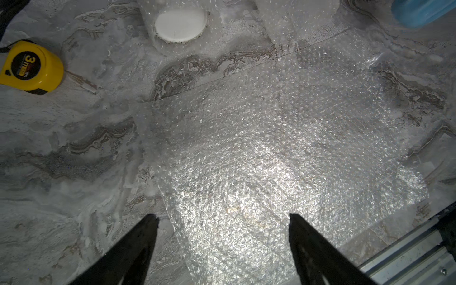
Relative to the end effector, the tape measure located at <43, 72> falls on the left.
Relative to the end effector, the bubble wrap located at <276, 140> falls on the right.
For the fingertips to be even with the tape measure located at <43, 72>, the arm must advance 15 centimeters.
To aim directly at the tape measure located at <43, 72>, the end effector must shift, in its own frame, up.
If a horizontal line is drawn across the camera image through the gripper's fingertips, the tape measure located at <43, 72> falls above it.
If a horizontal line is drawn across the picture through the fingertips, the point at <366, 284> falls below it.
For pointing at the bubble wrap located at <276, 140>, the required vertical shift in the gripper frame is down.
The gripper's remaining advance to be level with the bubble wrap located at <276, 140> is 16 centimeters.
